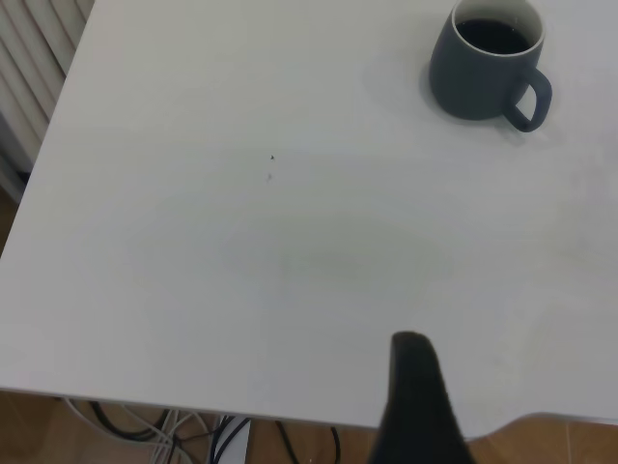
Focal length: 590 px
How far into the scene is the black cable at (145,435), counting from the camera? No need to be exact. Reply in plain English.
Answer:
From the viewpoint of this photo, the black cable at (145,435) is 54in away.
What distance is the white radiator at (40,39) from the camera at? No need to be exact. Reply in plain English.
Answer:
The camera sees the white radiator at (40,39) at a depth of 31in.
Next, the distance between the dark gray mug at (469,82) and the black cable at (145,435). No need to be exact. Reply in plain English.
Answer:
The dark gray mug at (469,82) and the black cable at (145,435) are 45in apart.
